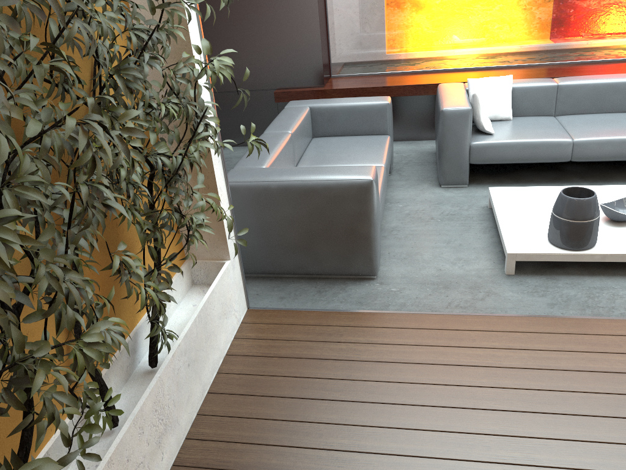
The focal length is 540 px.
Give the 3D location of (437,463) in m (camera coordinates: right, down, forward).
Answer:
(0.48, 0.87, 2.07)

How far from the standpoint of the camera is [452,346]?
8.77 feet

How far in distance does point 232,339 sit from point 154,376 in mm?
636

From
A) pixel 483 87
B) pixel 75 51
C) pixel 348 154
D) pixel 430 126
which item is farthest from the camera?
pixel 430 126

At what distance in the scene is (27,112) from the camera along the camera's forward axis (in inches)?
62.2

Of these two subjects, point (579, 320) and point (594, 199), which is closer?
point (579, 320)

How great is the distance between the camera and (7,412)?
4.03 feet

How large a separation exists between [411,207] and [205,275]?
6.25 feet

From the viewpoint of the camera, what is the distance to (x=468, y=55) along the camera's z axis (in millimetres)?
5612

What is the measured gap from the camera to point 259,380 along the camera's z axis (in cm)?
258

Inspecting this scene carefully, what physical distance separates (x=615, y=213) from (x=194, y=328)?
2570 mm

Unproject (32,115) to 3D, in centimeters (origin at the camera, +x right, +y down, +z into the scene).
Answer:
(-81, -35, 158)

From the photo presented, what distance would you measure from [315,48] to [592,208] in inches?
130

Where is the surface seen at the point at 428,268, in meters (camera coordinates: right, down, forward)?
(0.72, 0.21, 3.36)

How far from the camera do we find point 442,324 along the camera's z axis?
9.29 ft

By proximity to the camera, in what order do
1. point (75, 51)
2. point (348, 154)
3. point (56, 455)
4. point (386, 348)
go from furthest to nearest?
1. point (348, 154)
2. point (386, 348)
3. point (75, 51)
4. point (56, 455)

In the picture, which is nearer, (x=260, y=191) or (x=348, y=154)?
(x=260, y=191)

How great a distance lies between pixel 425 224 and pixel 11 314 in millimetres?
3028

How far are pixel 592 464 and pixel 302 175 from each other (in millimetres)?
1963

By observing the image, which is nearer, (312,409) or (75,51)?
(75,51)

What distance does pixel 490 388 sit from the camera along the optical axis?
94.2 inches

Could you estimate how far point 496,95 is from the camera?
4573 mm

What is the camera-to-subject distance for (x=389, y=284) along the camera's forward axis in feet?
10.6
